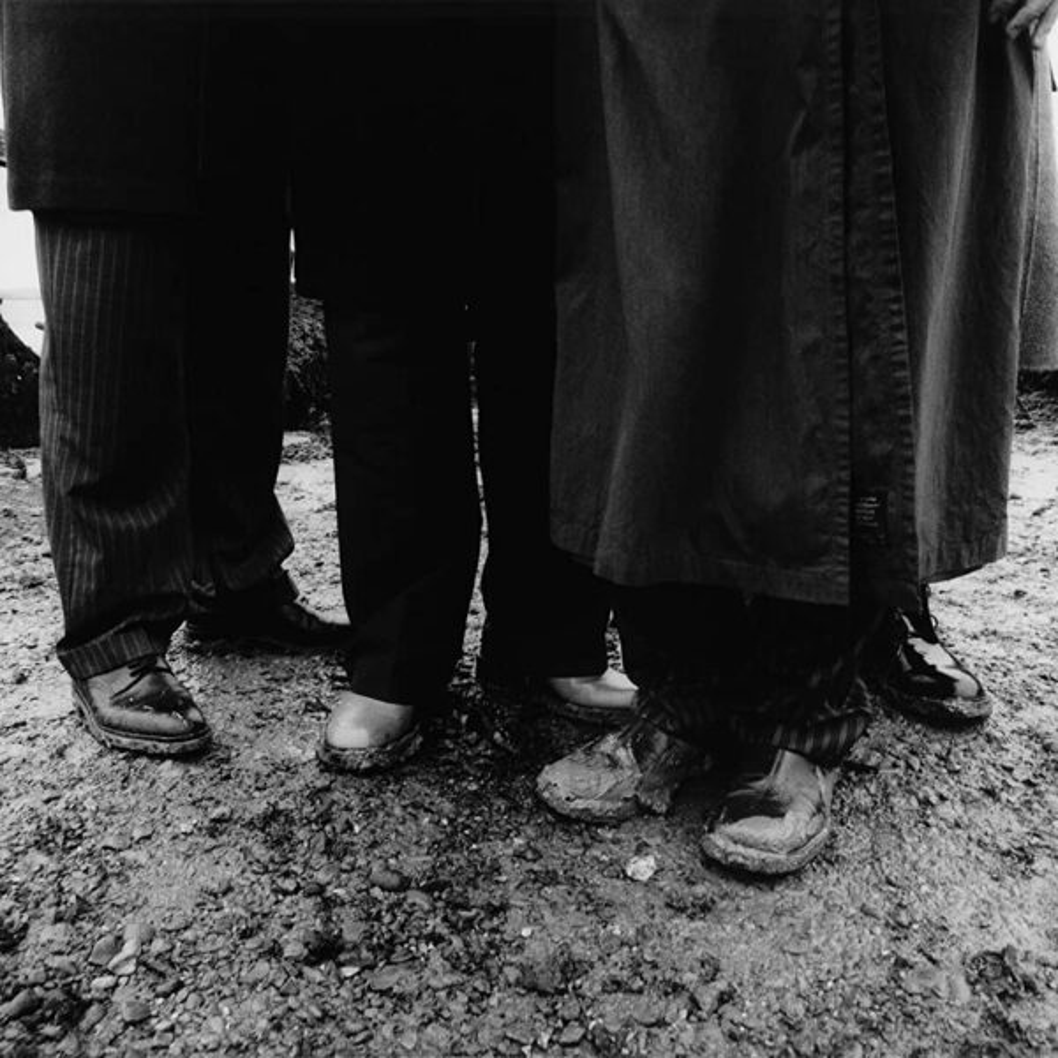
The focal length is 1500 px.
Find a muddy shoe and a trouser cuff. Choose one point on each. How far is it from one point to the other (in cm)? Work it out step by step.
Muddy shoe: at (619, 774), depth ≈ 156.4 cm
Trouser cuff: at (113, 651), depth ≈ 166.4 cm
Gap across the image ≈ 57.0 cm
Depth gap = 166.4 − 156.4 = 10.0 cm
Total distance = √(gap across the image² + depth gap²) = √(57.0² + 10.0²) = 57.9 cm
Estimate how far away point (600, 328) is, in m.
1.450
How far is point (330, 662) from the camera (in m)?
1.886
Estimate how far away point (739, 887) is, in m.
1.449
